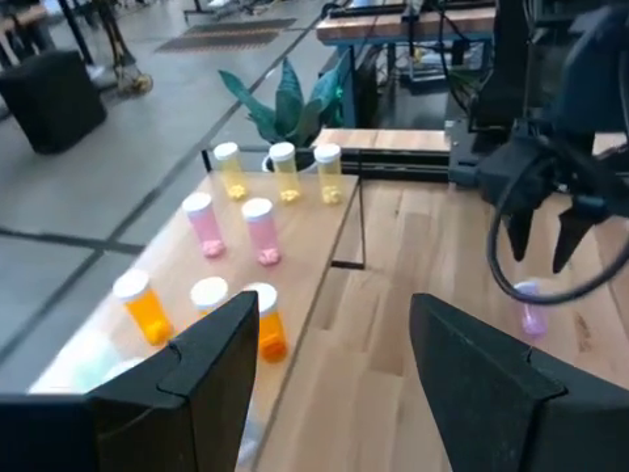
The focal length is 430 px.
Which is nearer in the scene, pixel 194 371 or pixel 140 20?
pixel 194 371

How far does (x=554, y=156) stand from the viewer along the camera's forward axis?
1.112 feet

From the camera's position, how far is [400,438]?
1.347ft

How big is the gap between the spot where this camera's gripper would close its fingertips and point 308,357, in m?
0.403

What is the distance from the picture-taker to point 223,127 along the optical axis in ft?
9.949

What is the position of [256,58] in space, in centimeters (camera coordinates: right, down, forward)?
(-56.5, -171.3, 408.5)

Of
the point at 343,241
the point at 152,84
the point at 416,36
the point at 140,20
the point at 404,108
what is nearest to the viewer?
the point at 343,241

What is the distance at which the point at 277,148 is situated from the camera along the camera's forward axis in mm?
455

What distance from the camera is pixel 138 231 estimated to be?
219.6 cm

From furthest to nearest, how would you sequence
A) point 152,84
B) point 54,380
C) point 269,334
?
point 152,84 → point 54,380 → point 269,334

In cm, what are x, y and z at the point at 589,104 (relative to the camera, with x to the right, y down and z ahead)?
(19.2, -9.2, 30.0)

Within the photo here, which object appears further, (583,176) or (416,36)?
(416,36)

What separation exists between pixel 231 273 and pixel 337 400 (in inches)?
7.08

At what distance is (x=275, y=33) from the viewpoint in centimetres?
461.6

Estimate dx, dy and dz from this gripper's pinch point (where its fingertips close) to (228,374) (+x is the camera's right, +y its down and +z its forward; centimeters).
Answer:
(-2.2, 0.4, -3.6)

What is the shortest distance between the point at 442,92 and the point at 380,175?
2.210m

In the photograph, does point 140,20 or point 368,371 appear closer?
point 368,371

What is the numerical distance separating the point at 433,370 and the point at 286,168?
38.4 cm

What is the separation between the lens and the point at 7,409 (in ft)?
0.110

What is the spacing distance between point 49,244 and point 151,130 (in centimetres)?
128.2

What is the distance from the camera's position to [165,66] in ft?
14.197

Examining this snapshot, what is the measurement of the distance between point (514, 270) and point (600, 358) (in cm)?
14.3

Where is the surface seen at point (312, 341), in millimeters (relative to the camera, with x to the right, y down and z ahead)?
(-3, 127, 511)

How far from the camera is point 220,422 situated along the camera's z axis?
70 mm

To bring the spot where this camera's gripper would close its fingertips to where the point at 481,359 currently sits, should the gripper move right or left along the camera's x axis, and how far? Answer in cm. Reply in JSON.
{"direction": "right", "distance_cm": 2.2}

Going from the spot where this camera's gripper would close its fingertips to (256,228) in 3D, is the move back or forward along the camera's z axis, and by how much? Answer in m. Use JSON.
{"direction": "forward", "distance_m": 0.267}

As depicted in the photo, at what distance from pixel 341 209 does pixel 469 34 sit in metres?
1.350
